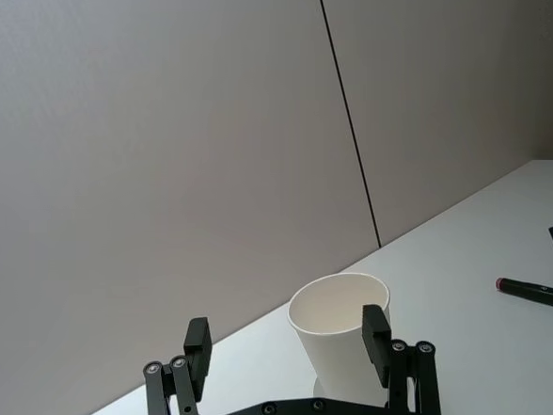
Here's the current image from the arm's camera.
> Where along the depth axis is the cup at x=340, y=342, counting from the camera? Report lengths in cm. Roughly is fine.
The cup at x=340, y=342 sits about 29 cm away.
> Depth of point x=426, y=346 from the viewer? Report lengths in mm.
157 mm or so.
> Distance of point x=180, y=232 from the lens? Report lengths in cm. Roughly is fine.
About 46 cm.
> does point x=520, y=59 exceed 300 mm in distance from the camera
Yep
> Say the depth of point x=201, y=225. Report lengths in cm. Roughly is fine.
Its depth is about 47 cm.
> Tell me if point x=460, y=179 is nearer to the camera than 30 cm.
Nope
